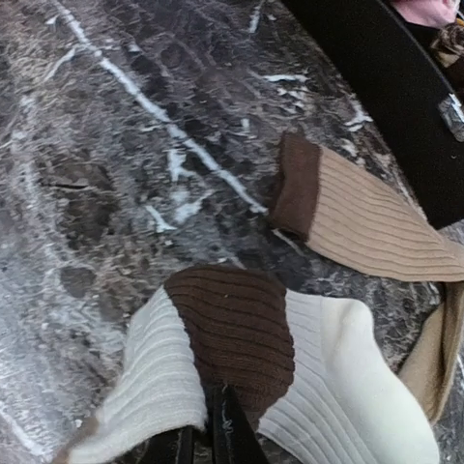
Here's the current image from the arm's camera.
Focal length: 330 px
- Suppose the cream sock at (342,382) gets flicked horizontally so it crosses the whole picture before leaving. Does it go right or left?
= left
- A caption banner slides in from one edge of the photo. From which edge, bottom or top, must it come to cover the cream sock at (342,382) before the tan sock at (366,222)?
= bottom
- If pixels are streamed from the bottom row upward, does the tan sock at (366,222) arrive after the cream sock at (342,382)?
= yes
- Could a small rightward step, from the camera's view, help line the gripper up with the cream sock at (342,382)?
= yes
